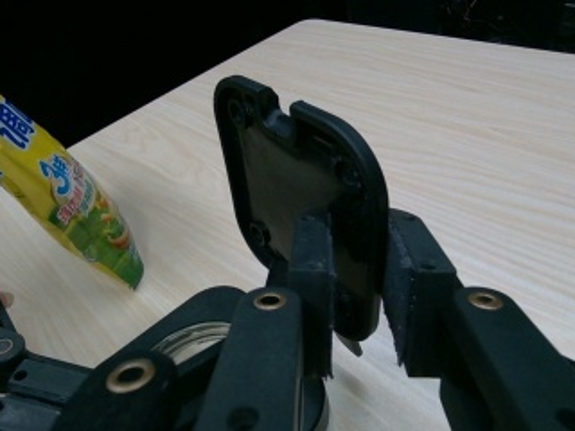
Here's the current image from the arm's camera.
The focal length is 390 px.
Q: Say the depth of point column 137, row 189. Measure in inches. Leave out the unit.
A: 14.8
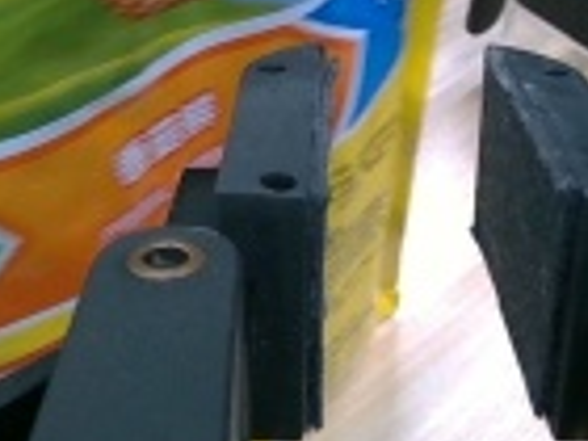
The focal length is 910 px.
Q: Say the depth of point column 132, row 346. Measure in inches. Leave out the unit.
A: 2.6
